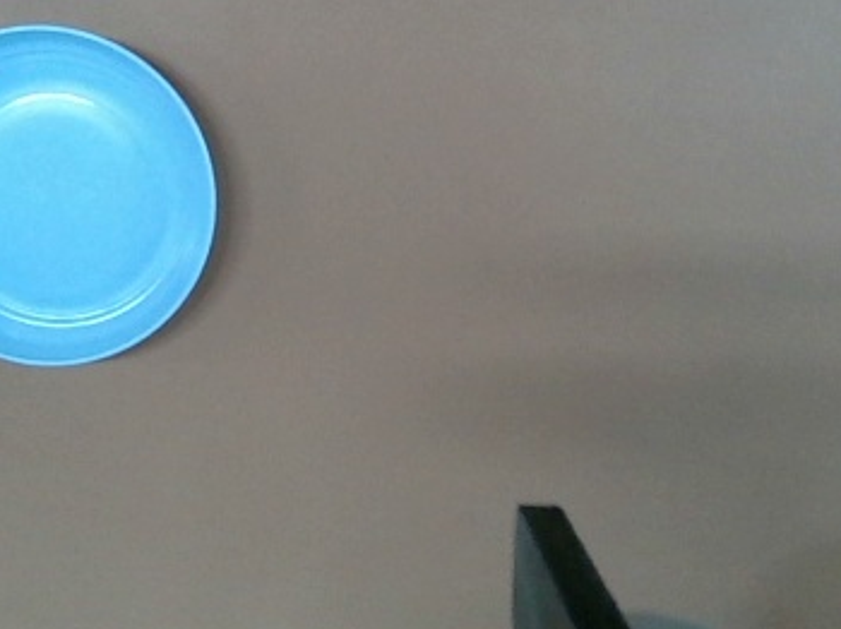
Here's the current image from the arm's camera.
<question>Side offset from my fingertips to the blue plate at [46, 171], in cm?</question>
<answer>14.2 cm left</answer>
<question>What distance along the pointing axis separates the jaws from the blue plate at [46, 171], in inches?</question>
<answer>Roughly 15.4 in</answer>
